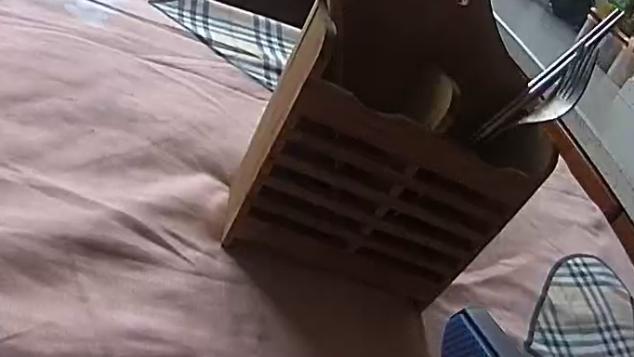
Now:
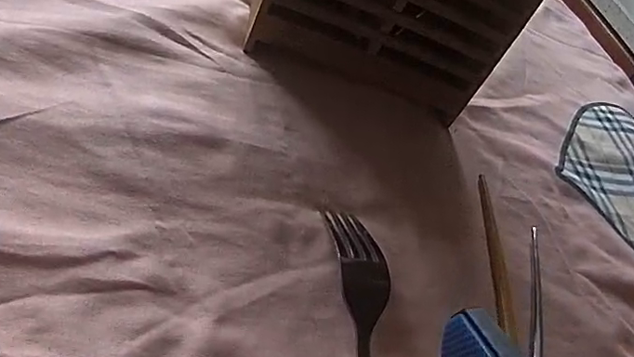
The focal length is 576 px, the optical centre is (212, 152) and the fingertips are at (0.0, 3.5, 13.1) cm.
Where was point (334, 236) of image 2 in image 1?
out of view
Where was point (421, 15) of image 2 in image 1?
[402, 219]
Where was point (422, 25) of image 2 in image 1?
[402, 228]
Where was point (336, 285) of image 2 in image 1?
out of view
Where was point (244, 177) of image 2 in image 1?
out of view
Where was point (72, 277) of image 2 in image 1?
out of view
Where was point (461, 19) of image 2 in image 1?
[442, 223]
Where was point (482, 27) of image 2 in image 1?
[462, 229]
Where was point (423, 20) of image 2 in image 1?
[404, 224]
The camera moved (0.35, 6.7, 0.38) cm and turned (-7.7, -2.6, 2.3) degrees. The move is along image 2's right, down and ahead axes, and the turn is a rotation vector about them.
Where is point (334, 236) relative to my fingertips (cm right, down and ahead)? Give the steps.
In image 1: out of view, so can't triangulate
Estimated depth ≈ 24.5 cm
Right of the camera = (x − centre x) × depth ÷ focal length = (334 − 212) × 24.5 ÷ 576 = 5.2 cm
Down from the camera = (y − centre y) × depth ÷ focal length = (236 − 152) × 24.5 ÷ 576 = 3.6 cm
Offset = (right, down, depth) − fingertips = (5.2, 3.6, 24.5) − (0.0, 3.5, 13.1) = (5.2, 0.1, 11.4) cm
Between the fingers? no
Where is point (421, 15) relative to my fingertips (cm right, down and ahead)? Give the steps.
In image 1: (402, 219)
Lens distortion: too large to triangulate
Estimated depth ≈ 29.4 cm
Right of the camera ≈ 11.4 cm
Down from the camera ≈ -7.5 cm
Offset = (right, down, depth) − fingertips = (11.4, -7.5, 29.4) − (0.0, 3.5, 13.1) = (11.4, -11.0, 16.3) cm
Between the fingers? no
